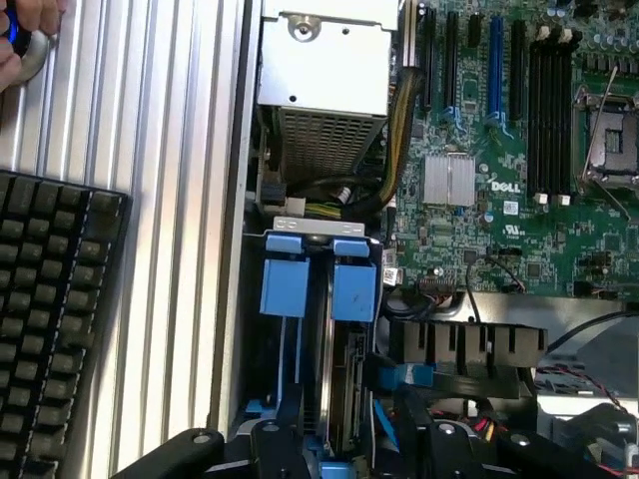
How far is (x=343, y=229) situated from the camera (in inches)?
7.45

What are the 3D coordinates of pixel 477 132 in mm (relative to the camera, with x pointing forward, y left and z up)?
(340, -138, 98)

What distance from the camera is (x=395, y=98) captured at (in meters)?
0.255

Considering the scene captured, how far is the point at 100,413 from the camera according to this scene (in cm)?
32.4

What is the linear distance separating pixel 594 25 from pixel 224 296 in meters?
0.414

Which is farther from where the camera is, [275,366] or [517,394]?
[517,394]

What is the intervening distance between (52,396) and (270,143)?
0.247 meters

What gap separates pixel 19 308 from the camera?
289 millimetres

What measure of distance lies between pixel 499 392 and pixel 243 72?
23.6cm

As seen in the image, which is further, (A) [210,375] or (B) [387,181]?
(A) [210,375]

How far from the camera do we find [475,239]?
0.333 m

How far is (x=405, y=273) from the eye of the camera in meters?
0.327

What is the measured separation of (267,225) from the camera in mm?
223

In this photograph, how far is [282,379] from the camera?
0.206m

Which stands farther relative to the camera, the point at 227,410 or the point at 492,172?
the point at 492,172

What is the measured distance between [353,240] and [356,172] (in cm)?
12.3

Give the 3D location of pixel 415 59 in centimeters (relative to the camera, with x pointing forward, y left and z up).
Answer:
(33.8, -8.4, 16.0)

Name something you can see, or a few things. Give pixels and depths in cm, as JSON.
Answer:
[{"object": "disk", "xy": [344, 394], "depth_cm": 18.9}]
